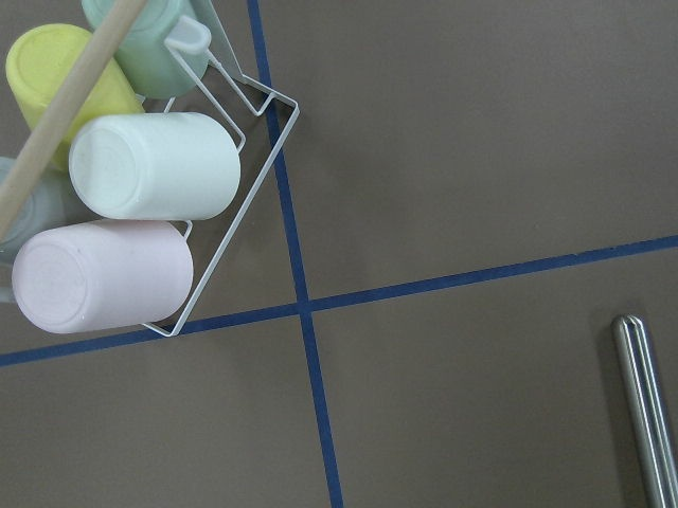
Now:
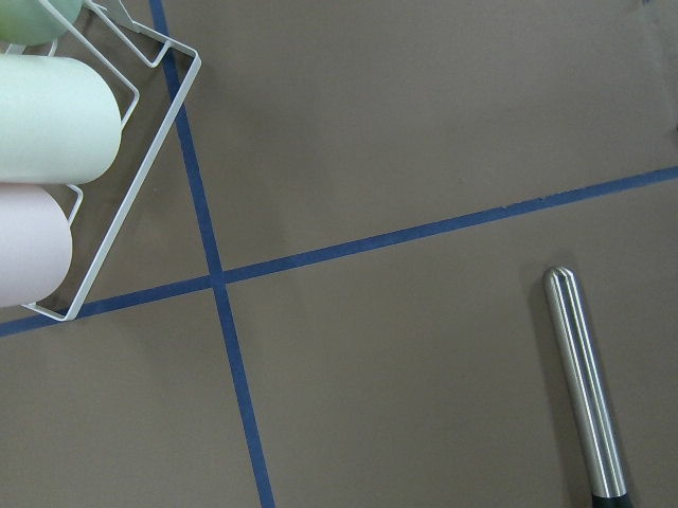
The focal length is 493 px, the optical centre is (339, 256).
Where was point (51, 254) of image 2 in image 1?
[177, 281]
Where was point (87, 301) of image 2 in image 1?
[189, 320]
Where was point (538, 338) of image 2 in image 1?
[605, 382]
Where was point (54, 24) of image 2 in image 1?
[187, 81]
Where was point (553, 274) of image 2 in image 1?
[622, 321]
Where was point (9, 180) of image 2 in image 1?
[151, 218]
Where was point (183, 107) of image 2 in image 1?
[281, 151]
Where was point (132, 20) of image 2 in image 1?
[242, 73]
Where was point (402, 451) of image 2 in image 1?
[467, 481]
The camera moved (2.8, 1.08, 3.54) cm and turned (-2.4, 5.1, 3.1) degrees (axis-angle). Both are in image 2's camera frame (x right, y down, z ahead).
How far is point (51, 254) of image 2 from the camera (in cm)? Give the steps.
Same point in image 1: (177, 281)
Lens distortion: small
Without the rotation = (177, 281) rotated by (2.4, -5.1, -3.1) degrees = (128, 271)
Disparity in x = 128 - 51 = 77 px
Pixels from centre = 128 - 339 = -211 px
Depth = (focal length * move right - pixels from centre * move ahead) / disparity = (493 * 2.8 - (-211) * 3.54) / 77 = (1380.4 - (-746.94)) / 77 = 2127.34 / 77 = 27.6 cm
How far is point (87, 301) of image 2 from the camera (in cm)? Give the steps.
Same point in image 1: (189, 320)
Lens distortion: small
Without the rotation = (189, 320) rotated by (2.4, -5.1, -3.1) degrees = (144, 310)
Disparity in x = 144 - 87 = 57 px
Pixels from centre = 144 - 339 = -195 px
Depth = (focal length * move right - pixels from centre * move ahead) / disparity = (493 * 2.8 - (-195) * 3.54) / 57 = (1380.4 - (-690.3)) / 57 = 2070.7 / 57 = 36.3 cm
